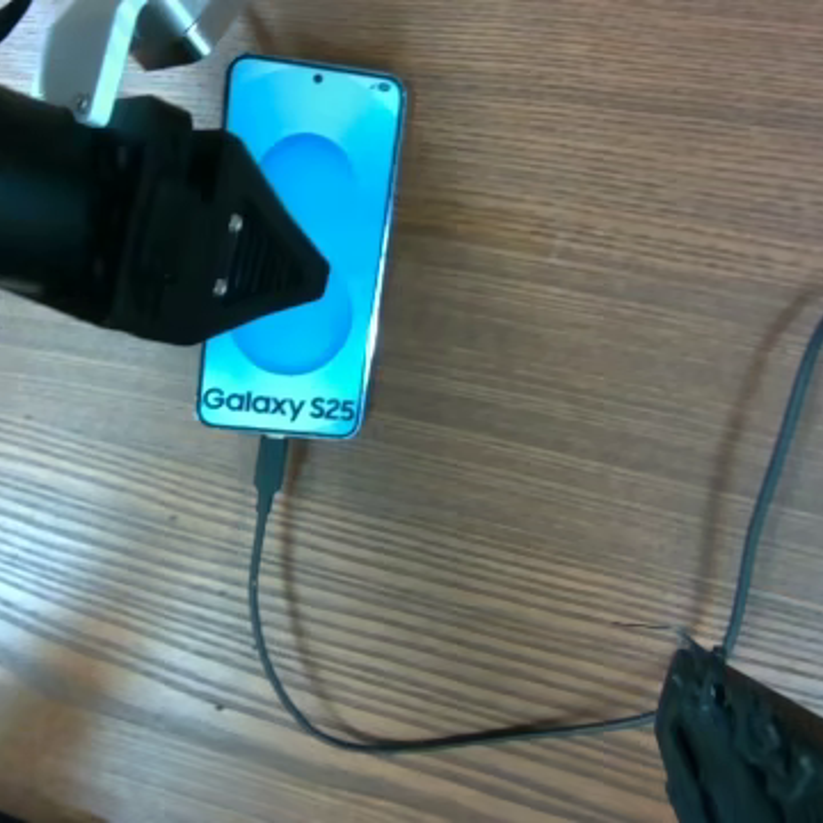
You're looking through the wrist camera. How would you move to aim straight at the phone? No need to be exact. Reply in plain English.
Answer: That's 0 centimetres to the right and 6 centimetres up.
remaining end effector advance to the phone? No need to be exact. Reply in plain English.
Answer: Close to 23 centimetres.
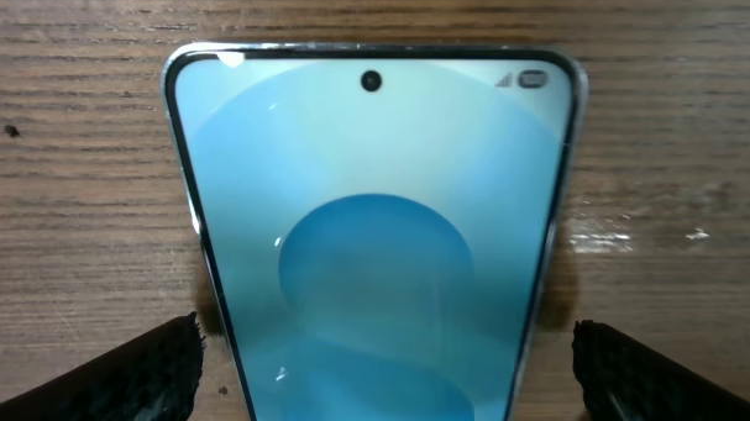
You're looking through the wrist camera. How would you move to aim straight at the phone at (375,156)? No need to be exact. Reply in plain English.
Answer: That's 0 centimetres to the left and 5 centimetres up.
